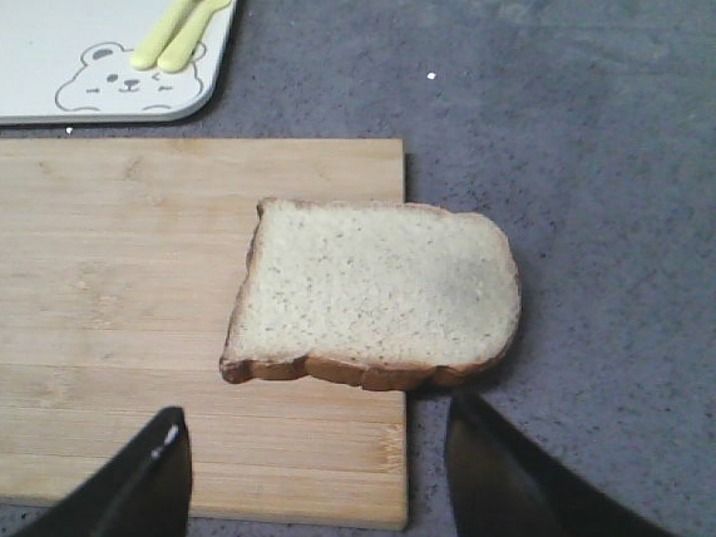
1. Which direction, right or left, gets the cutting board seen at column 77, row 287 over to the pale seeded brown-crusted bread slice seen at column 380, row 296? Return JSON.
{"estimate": "right"}
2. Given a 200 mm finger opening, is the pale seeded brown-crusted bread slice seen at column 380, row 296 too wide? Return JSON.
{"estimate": false}
